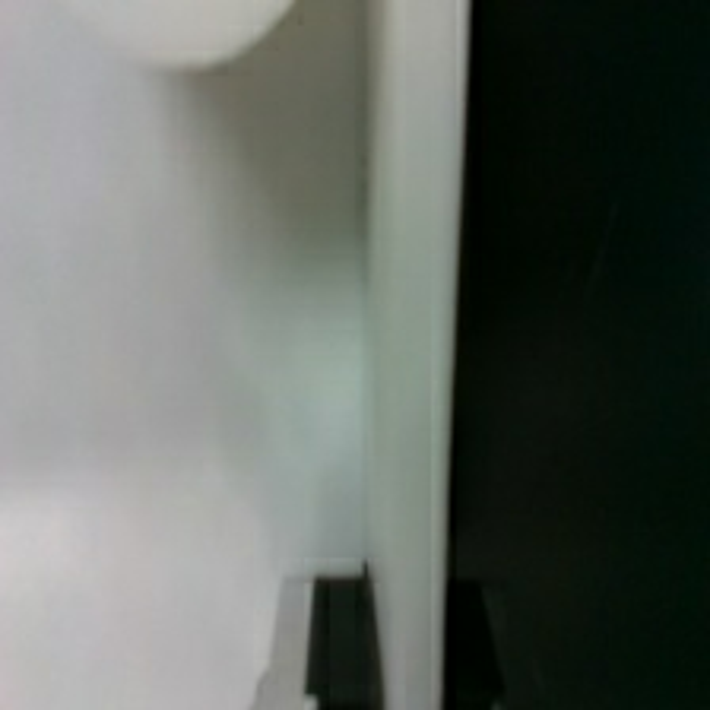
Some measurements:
i need the depth for the spot at (683, 568) Around 4.0 inches.
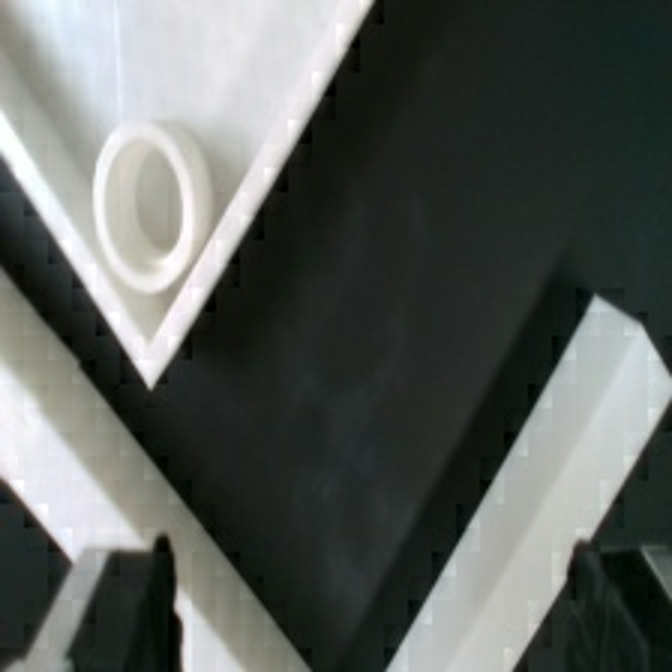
i need the depth for the spot at (232, 70) Around 6.9 inches.
